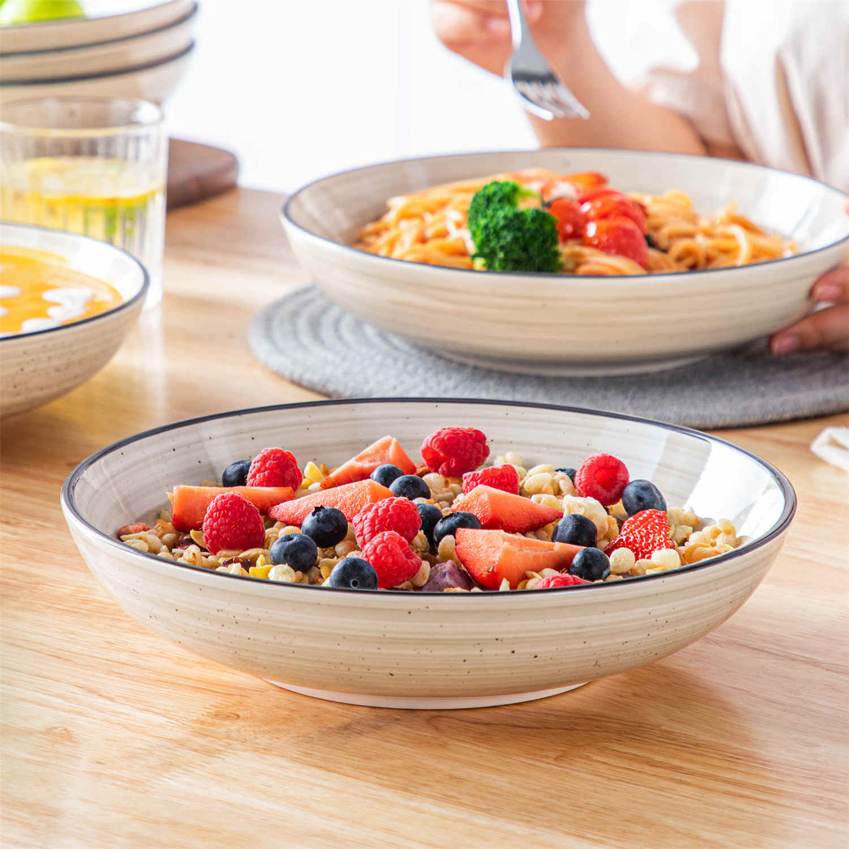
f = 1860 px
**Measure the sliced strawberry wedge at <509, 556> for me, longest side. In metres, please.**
Roughly 0.034 m at its longest.

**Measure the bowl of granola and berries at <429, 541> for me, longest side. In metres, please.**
Roughly 0.211 m at its longest.

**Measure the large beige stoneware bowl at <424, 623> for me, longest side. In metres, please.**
Roughly 0.194 m at its longest.

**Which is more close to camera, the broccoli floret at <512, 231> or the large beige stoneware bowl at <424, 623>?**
the large beige stoneware bowl

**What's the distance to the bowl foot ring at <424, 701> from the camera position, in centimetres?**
54.8 cm.

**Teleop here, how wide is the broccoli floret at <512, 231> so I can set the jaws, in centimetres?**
About 3.8 cm across.

